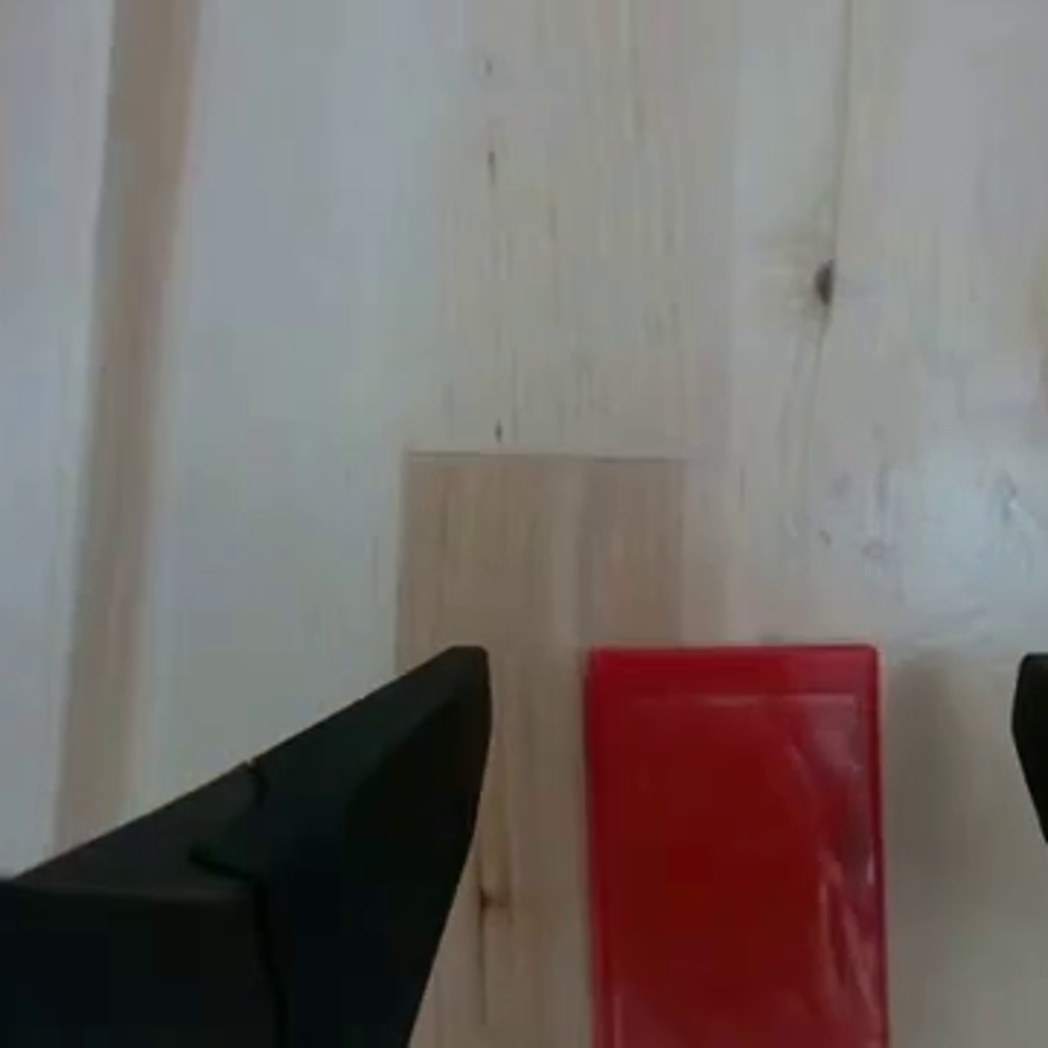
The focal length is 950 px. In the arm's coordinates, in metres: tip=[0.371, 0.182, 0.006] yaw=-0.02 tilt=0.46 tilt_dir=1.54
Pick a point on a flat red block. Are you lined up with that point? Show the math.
Flat red block: at (729, 839)
Going straight down, the gripper lands at: (757, 689)
Error right in the image: about -0.003 m
Error up in the image: about -0.017 m
Image right, in the arm's axes = (cos(yaw), sin(yaw)) = (cos(-0.02), sin(-0.02)) = (1.000, -0.020)
Image up, in the arm's axes = (-sin(yaw), cos(yaw)) = (0.020, 1.000)
Move = error right * image right + error up * image up = -0.003 * (1.000, -0.020) + (-0.017) * (0.020, 1.000) = (-0.003, -0.017) m
Goal = tip + move = (0.371, 0.182) + (-0.003, -0.017) = (0.368, 0.165) m
Length of the move = sqrt((-0.003)^2 + (-0.017)^2) = 0.017 m
Lined up (within 0.02 m)? 0.017 < 0.02, so yes
